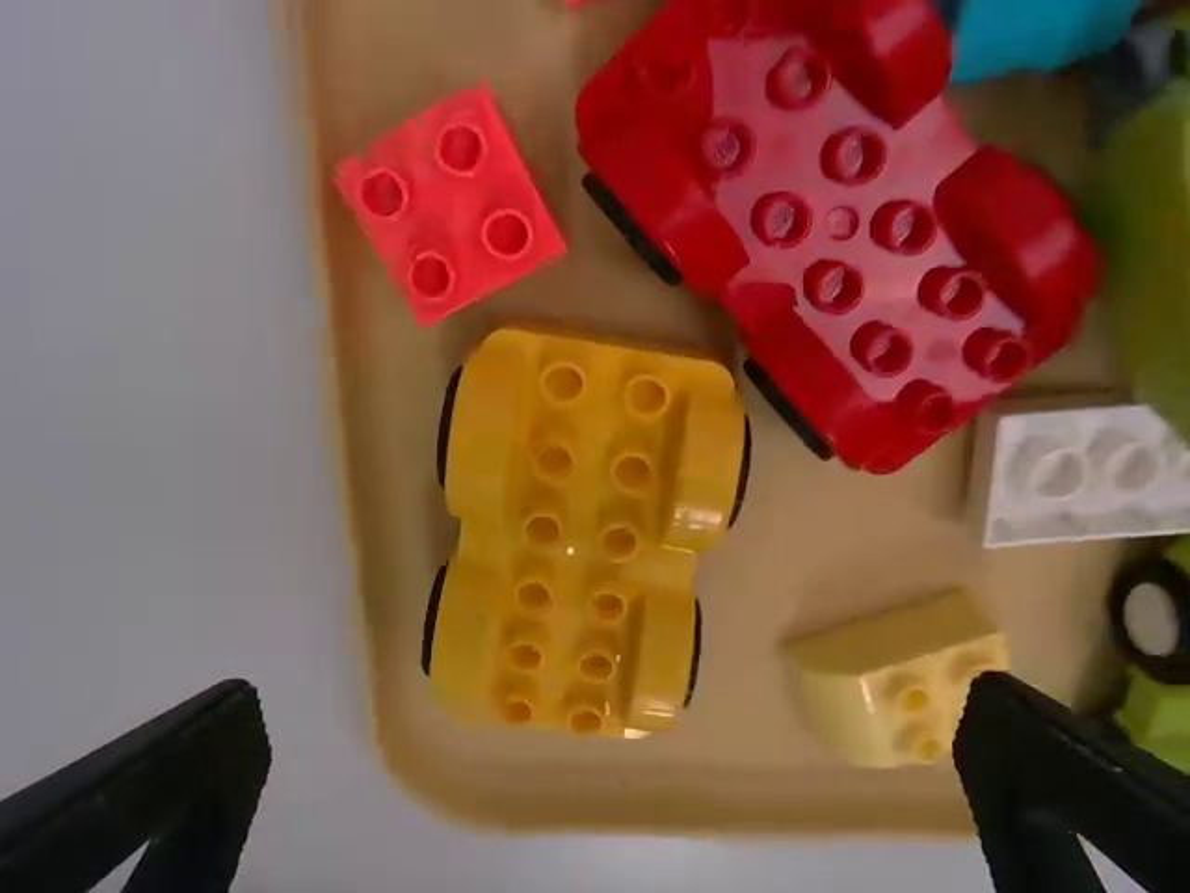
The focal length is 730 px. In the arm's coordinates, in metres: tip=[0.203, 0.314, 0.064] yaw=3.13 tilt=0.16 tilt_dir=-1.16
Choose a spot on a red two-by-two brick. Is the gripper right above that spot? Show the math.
Red two-by-two brick: pixel (443, 199)
Spot straight below the gripper: (632, 530)
Offset right in the image ≈ -0.035 m
Offset up in the image ≈ 0.067 m
Image right, in the arm's axes = (cos(yaw), sin(yaw)) = (cos(3.13), sin(3.13)) = (-1.000, 0.012)
Image up, in the arm's axes = (-sin(yaw), cos(yaw)) = (-0.012, -1.000)
Move = offset right · image right + offset up · image up = -0.035 · (-1.000, 0.012) + 0.067 · (-0.012, -1.000) = (0.034, -0.067) m
New position = tip + move = (0.203, 0.314) + (0.034, -0.067) = (0.237, 0.247) m
Distance to move = √(0.034² + (-0.067)²) = 0.075 m
Lined up (within 0.02 m)? 0.075 ≥ 0.02, so no
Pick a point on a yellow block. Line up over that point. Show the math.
Yellow block: pixel (885, 678)
Spot straight below the gripper: (632, 530)
Offset right in the image ≈ 0.061 m
Offset up in the image ≈ -0.043 m
Image right, in the arm's axes = (cos(yaw), sin(yaw)) = (cos(3.13), sin(3.13)) = (-1.000, 0.012)
Image up, in the arm's axes = (-sin(yaw), cos(yaw)) = (-0.012, -1.000)
Move = offset right · image right + offset up · image up = 0.061 · (-1.000, 0.012) + (-0.043) · (-0.012, -1.000) = (-0.060, 0.044) m
New position = tip + move = (0.203, 0.314) + (-0.060, 0.044) = (0.143, 0.358) m
Distance to move = √((-0.060)² + 0.044²) = 0.074 m
Lined up before moving (within 0.02 m)? 0.074 ≥ 0.02, so no
